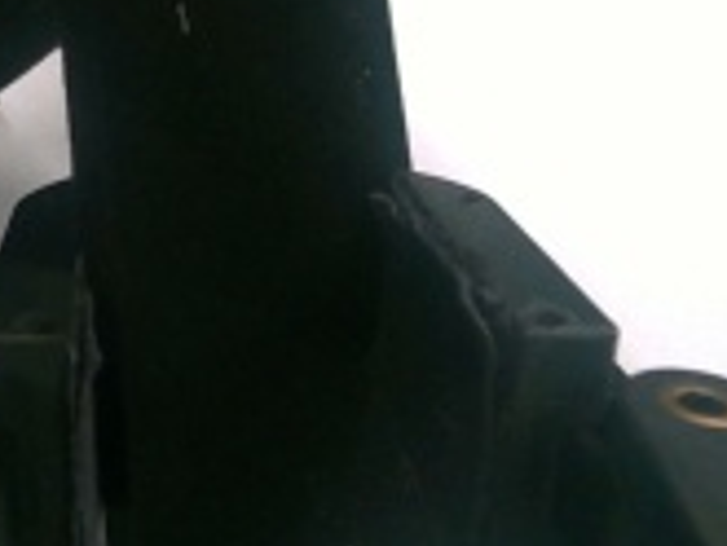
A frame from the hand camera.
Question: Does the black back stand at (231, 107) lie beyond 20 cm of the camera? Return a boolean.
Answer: false

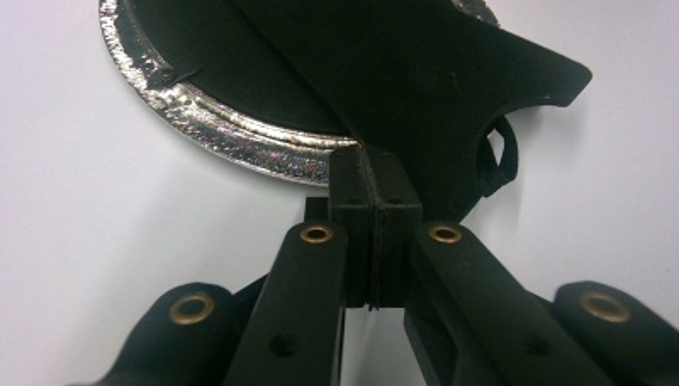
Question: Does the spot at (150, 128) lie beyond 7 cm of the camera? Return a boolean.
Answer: true

